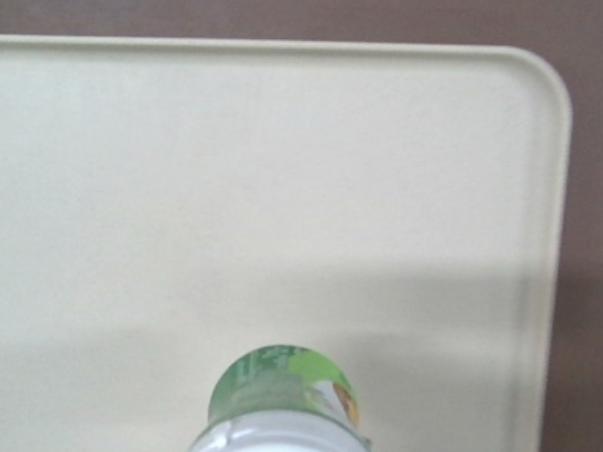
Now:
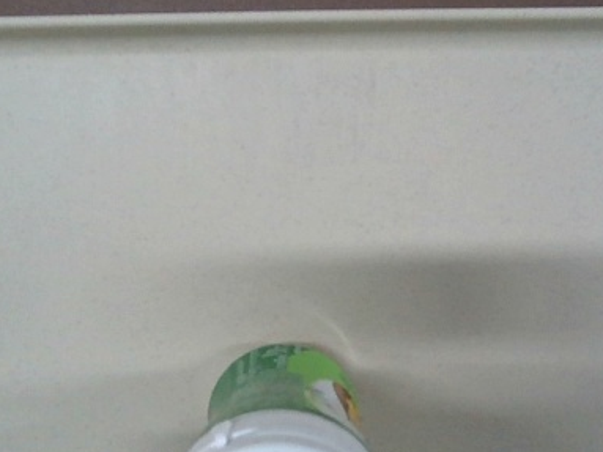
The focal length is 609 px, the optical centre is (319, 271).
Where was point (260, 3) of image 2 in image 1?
[175, 32]
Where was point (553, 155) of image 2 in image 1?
[378, 146]
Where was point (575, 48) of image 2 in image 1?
[394, 71]
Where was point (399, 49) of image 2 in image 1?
[271, 68]
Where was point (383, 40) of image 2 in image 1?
[260, 61]
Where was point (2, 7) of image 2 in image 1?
out of view
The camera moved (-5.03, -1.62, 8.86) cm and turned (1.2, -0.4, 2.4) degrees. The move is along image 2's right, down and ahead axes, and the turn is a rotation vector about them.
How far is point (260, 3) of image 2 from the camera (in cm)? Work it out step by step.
Same point in image 1: (175, 32)
Lens distortion: small
Corrected for the turn = (175, 32) rotated by (-1.2, 0.4, -2.4) degrees = (171, 53)
Parallax in x = 171 - 260 = -89 px
Pixels from centre = 171 - 319 = -148 px
Depth = (focal length * move right - pixels from centre * move ahead) / parallax = (609 * (-5.03) - (-148) * 8.86) / (-89) = (-3063.27 - (-1311.28)) / (-89) = -1751.99 / (-89) = 19.7 cm
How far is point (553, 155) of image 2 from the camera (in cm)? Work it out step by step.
Same point in image 1: (378, 146)
Lens distortion: small
Corrected for the turn = (378, 146) rotated by (-1.2, 0.4, -2.4) degrees = (377, 157)
Parallax in x = 377 - 553 = -176 px
Pixels from centre = 377 - 319 = 58 px
Depth = (focal length * move right - pixels from centre * move ahead) / parallax = (609 * (-5.03) - 58 * 8.86) / (-176) = (-3063.27 - 513.88) / (-176) = -3577.15 / (-176) = 20.3 cm
